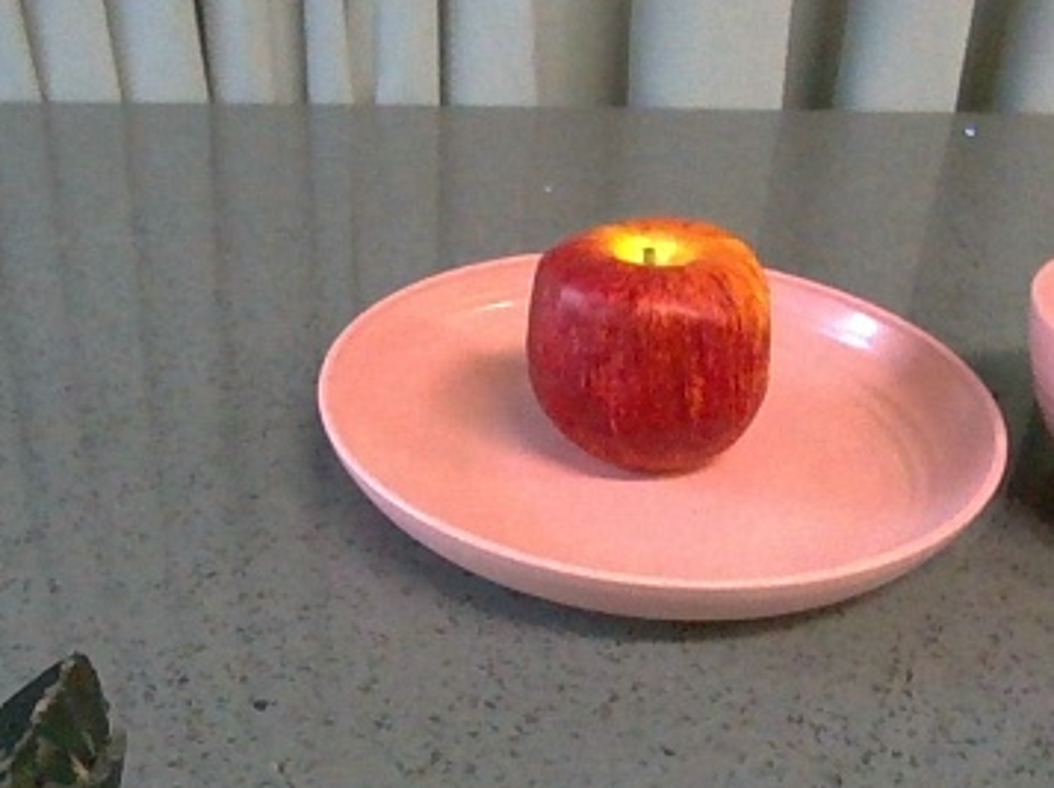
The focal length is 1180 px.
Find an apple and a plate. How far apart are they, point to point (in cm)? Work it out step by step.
Apple: at (648, 311), depth ≈ 30.8 cm
Plate: at (872, 453), depth ≈ 35.2 cm
Gap in the image plane ≈ 8.3 cm
Depth gap = 35.2 − 30.8 = 4.4 cm
Distance = √(gap in the image plane² + depth gap²) = √(8.3² + 4.4²) = 9.4 cm
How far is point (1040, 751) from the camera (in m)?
0.257
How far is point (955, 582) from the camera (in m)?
0.309
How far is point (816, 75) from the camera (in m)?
0.748
